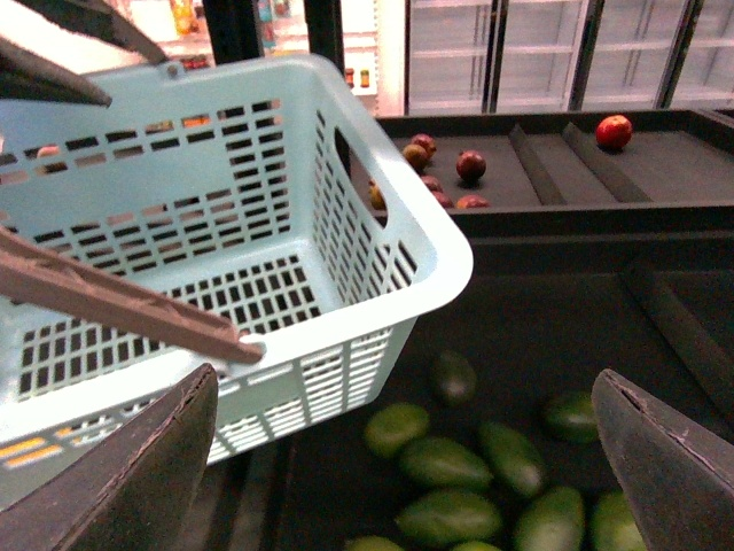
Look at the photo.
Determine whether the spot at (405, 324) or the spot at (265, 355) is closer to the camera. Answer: The spot at (265, 355)
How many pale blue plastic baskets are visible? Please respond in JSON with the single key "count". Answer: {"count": 1}
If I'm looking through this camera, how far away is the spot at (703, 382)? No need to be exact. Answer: 59 cm
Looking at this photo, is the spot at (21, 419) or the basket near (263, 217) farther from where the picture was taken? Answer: The basket near (263, 217)
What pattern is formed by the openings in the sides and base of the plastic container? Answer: The openings form a regular grid of small rectangular slots.
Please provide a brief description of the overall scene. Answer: The photo shows what appears to be a produce area in a shop, with a pale plastic basket at the left and dark display bins holding green, oval produce and reddish, round produce. Brightly lit shelving stands in the background. Parts of a gripper are visible at the edges of the view.
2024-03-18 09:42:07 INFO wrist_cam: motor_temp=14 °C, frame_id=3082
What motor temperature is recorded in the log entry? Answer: 14 °C
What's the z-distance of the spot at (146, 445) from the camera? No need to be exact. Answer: 7 cm
